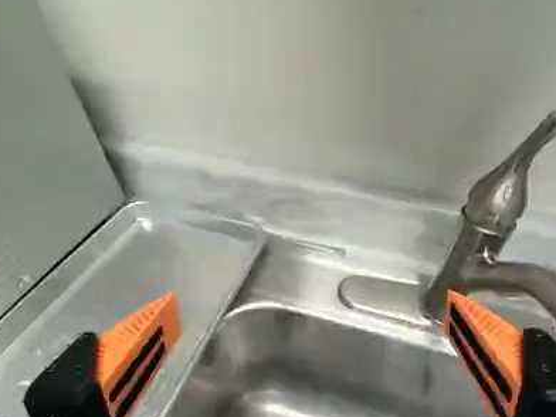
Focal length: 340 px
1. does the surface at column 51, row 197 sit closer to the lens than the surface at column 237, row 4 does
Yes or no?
no
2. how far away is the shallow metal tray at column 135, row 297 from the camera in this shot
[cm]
44.4 cm
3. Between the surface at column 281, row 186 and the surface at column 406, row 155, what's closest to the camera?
the surface at column 406, row 155
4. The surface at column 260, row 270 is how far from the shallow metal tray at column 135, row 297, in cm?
16.1 cm
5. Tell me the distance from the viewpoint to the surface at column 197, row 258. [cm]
48.5 cm
